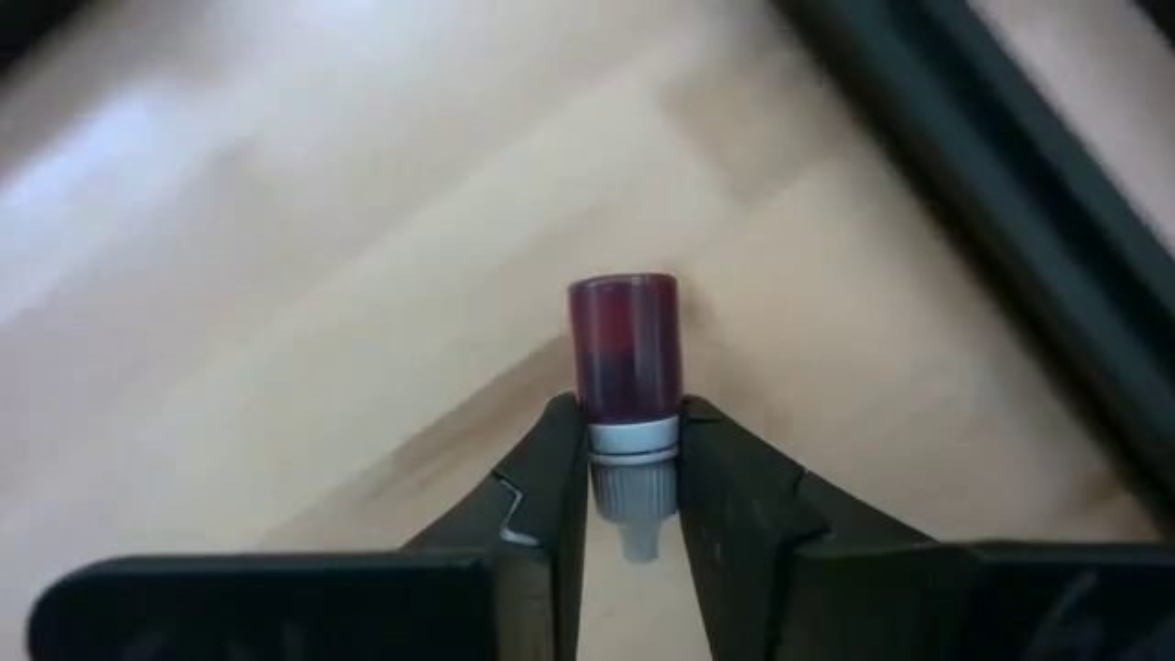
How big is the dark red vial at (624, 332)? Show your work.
True span ~ 2.3 cm
Edges: (621, 274), (630, 421)
Span in the image = sqrt((630 - 621)**2 + (421 - 274)**2) = 147 px
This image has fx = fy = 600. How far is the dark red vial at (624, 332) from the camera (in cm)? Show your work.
Distance from the camera = focal length * true span / span in the image = 600 * 2.3 / 147 = 9.4 cm
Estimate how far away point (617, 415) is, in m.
0.094
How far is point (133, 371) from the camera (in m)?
0.154
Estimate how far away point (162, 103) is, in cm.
15.2
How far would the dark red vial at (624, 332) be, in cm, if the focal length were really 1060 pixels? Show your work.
Distance from the camera = focal length * true span / span in the image = 1060 * 2.3 / 147 = 16.6 cm
